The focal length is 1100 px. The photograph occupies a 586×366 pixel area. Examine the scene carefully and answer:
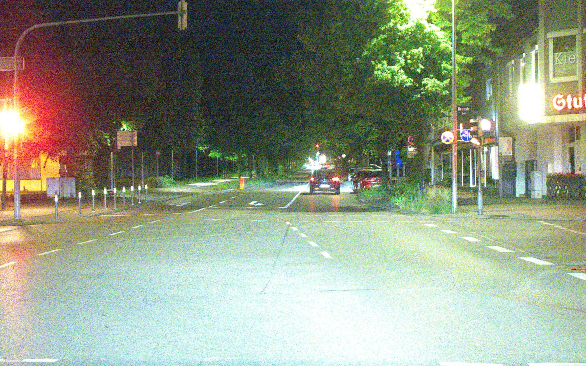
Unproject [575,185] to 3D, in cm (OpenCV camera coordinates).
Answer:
(1021, 9, 3988)

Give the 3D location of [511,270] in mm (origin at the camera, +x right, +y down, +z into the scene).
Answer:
(3305, 1317, 16668)

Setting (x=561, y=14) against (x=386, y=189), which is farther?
(x=386, y=189)

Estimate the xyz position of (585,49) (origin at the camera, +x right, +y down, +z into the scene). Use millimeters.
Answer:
(10968, -4980, 41399)

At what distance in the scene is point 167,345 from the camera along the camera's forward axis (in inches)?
374

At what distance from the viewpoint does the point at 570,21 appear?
40.1m

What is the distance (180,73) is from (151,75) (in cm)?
735

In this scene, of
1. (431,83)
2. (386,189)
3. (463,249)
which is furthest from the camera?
(386,189)

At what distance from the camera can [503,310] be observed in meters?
12.0

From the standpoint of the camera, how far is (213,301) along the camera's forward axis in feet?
41.0

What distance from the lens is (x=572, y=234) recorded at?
25722 millimetres

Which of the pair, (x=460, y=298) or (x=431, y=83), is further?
(x=431, y=83)

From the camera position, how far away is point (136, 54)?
58.1 metres

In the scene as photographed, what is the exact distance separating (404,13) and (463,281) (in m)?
24.3

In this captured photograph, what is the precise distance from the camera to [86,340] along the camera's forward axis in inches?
380

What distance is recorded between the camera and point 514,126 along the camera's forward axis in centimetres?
5124

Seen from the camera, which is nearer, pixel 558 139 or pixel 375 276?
pixel 375 276

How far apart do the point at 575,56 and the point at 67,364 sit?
34174 millimetres

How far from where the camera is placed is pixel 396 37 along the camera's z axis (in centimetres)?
3923

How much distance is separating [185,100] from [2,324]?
5952 cm

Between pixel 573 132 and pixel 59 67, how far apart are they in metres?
27.2

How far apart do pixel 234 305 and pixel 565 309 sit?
364 centimetres

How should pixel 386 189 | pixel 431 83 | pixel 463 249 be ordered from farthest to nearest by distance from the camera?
pixel 386 189
pixel 431 83
pixel 463 249
